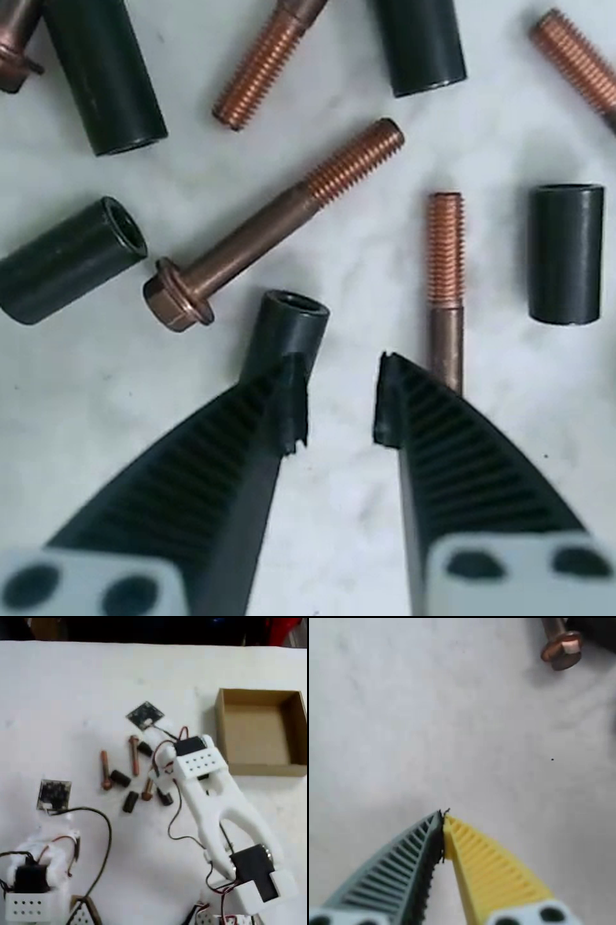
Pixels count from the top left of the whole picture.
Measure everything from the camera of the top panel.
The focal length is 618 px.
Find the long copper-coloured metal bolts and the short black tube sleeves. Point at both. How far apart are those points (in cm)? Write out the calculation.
Long copper-coloured metal bolts: pixel (279, 219), depth: about 15.0 cm
Short black tube sleeves: pixel (67, 260), depth: about 14.4 cm
Difference in the image plane: about 4.9 cm
Depth difference = 15.0 - 14.4 = 0.6 cm
Distance = sqrt(difference in the image plane^2 + depth difference^2) = sqrt(4.9^2 + 0.6^2) = 4.9 cm
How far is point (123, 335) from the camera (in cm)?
16.4
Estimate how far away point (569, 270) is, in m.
0.151
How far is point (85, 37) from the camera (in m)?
0.133
